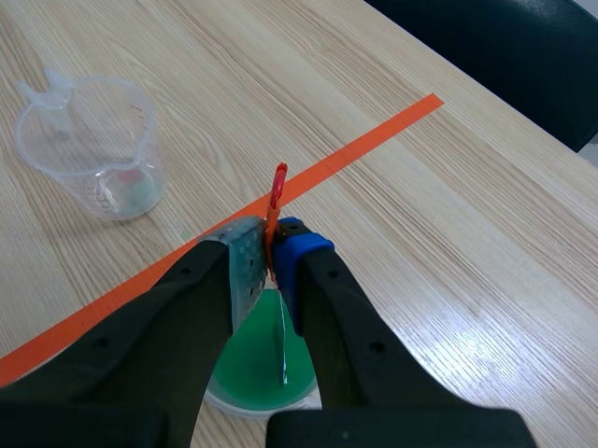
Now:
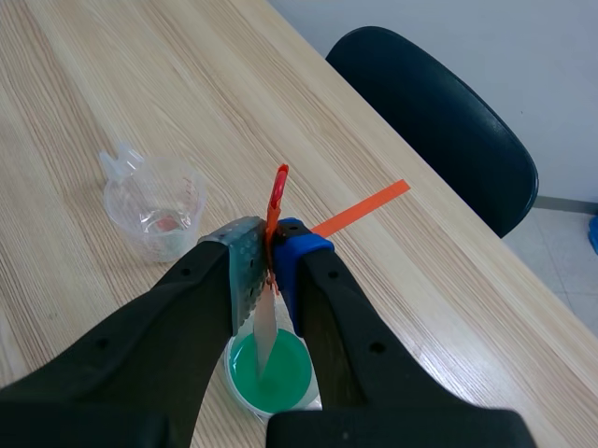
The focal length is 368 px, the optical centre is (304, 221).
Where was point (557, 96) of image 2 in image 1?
out of view
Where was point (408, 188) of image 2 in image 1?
[441, 103]
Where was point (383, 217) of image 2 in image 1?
[410, 141]
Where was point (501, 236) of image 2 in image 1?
[577, 150]
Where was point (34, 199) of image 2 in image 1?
out of view
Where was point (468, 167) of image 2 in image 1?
[520, 67]
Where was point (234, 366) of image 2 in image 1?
hidden
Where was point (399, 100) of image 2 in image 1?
[418, 0]
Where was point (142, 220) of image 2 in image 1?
[98, 173]
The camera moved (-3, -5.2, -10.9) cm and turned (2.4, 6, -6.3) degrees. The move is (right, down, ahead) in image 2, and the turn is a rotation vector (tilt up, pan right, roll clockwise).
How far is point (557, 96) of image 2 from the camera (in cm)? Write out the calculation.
Same point in image 1: out of view, so can't triangulate
Estimated depth ~ 106.6 cm
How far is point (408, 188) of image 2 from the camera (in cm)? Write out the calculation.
Same point in image 1: (441, 103)
Lens distortion: small
With the camera's turn undone = (441, 103) rotated by (-2.4, -6, 6.3) degrees = (408, 136)
Disparity in y = 136 - 188 = -52 px
Pixels from centre = 136 - 221 = -85 px
Depth = (focal length * move down - pixels from centre * move ahead) / disparity = (368 * (-5.2) - (-85) * (-10.9)) / (-52) = (-1913.6 - 926.5) / (-52) = -2840.1 / (-52) = 54.6 cm
